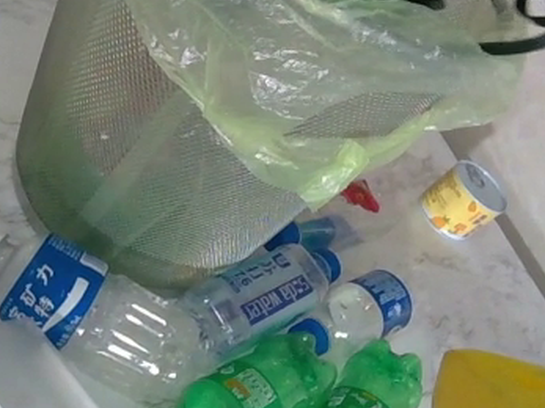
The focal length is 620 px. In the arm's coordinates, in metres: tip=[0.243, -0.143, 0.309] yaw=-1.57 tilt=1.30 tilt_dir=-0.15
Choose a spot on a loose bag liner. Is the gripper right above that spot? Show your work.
Loose bag liner: at (329, 49)
Spot straight below the gripper: below the picture
Offset right in the picture ≈ 0.068 m
Offset up in the picture ≈ 0.168 m
Picture right, in the arm's axes = (cos(yaw), sin(yaw)) = (cos(-1.57), sin(-1.57)) = (0.001, -1.000)
Picture up, in the arm's axes = (-sin(yaw), cos(yaw)) = (1.000, 0.001)
Move = offset right × picture right + offset up × picture up = 0.068 × (0.001, -1.000) + 0.168 × (1.000, 0.001) = (0.168, -0.068) m
Goal = tip + move = (0.243, -0.143) + (0.168, -0.068) = (0.411, -0.211) m
Distance to move = √(0.168² + (-0.068)²) = 0.181 m
Lined up (within 0.02 m)? 0.181 ≥ 0.02, so no
